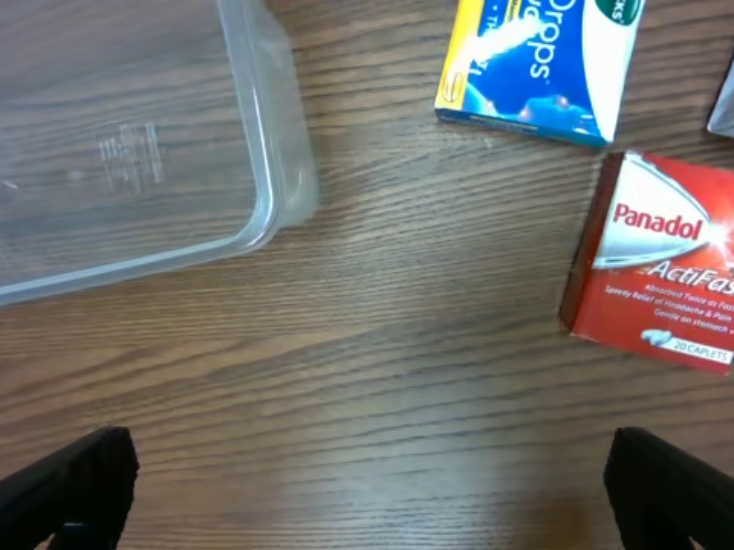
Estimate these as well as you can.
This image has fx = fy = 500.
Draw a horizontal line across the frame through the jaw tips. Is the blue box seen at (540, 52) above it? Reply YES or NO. YES.
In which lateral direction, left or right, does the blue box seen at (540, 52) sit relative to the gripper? The answer is right.
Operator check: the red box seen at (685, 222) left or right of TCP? Pretty sure it's right.
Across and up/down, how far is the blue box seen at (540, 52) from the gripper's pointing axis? Shift 0.076 m right and 0.069 m up.
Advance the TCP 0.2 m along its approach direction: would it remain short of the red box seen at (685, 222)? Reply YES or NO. NO.
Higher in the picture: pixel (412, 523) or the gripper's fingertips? The gripper's fingertips are higher in the picture.
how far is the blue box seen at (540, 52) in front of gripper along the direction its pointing Close to 0.165 m.
